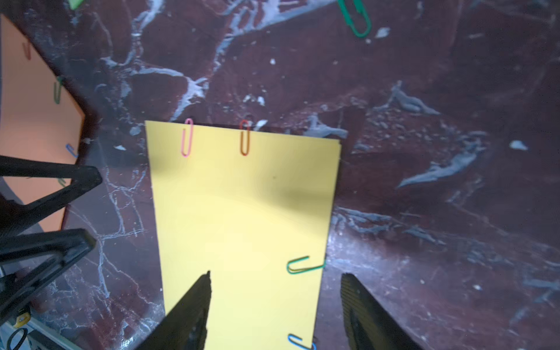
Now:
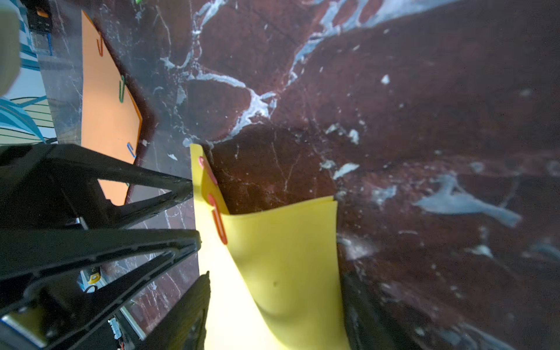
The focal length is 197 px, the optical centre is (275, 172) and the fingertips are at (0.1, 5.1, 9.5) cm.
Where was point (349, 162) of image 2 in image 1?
[261, 119]
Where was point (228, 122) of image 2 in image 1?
[171, 105]
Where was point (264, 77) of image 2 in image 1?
[197, 67]
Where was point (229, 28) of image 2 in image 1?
[164, 31]
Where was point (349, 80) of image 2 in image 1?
[253, 64]
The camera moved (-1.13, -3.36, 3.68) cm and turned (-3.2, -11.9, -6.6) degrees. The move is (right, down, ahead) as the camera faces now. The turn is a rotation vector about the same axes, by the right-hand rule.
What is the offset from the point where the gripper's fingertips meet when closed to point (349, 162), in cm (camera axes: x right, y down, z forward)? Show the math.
Same point in image 1: (261, 119)
Lens distortion: small, but non-square pixels can throw off triangulation
Depth ≈ 8.6 cm
Right of the camera = (x - centre x) · depth / focal length = (349 - 275) · 8.6 / 197 = 3.2 cm
Down from the camera = (y - centre y) · depth / focal length = (162 - 172) · 8.6 / 197 = -0.4 cm
From the fingertips = (right, down, depth) - fingertips = (3.2, -0.4, 8.6) - (0.1, 5.1, 9.5) = (3.1, -5.5, -0.9) cm
Would closing now pinch that exact spot? no
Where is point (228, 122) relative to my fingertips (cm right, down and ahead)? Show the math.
Same point in image 1: (171, 105)
Lens distortion: small, but non-square pixels can throw off triangulation
Depth ≈ 12.3 cm
Right of the camera ≈ -2.9 cm
Down from the camera ≈ -2.9 cm
From the fingertips = (right, down, depth) - fingertips = (-2.9, -2.9, 12.3) - (0.1, 5.1, 9.5) = (-3.0, -8.0, 2.8) cm
Would closing now pinch that exact spot? no
